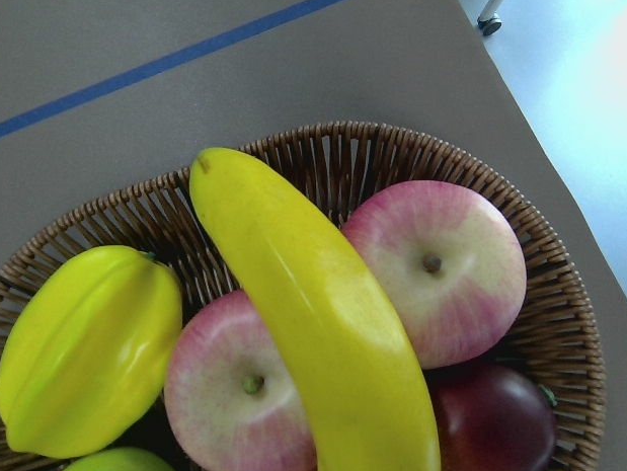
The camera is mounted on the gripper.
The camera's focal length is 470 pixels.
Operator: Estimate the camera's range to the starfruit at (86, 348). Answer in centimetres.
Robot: 19.6
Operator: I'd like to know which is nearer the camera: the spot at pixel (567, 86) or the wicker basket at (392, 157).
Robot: wicker basket at (392, 157)
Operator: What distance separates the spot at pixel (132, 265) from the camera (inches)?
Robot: 8.4
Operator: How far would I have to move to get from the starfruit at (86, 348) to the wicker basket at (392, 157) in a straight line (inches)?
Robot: 6.7
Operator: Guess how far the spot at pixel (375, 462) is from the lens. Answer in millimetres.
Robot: 146
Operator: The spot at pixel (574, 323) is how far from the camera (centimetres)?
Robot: 21.2
